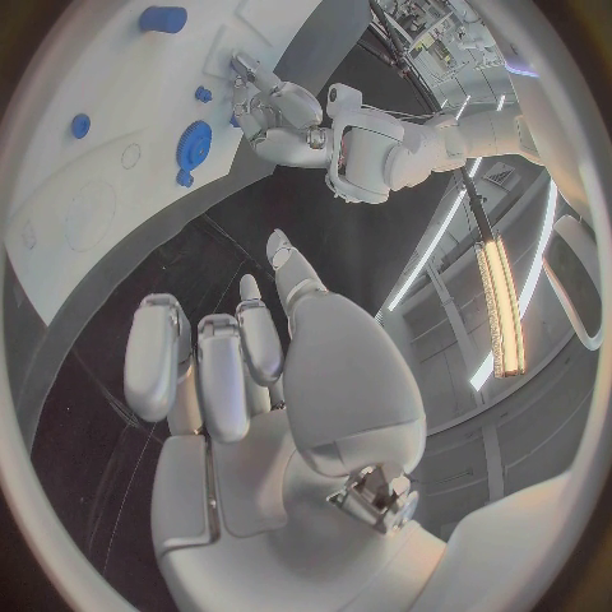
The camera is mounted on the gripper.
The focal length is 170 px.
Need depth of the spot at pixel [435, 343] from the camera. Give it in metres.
Approximately 2.238 m

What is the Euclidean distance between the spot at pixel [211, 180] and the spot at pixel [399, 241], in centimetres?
Approximately 128.1 cm

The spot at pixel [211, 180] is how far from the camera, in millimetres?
Approximately 291 mm

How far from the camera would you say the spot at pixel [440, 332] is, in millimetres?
Approximately 2192 mm

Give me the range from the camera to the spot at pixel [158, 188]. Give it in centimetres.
Approximately 16.4 cm

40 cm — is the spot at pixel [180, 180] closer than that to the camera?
Yes

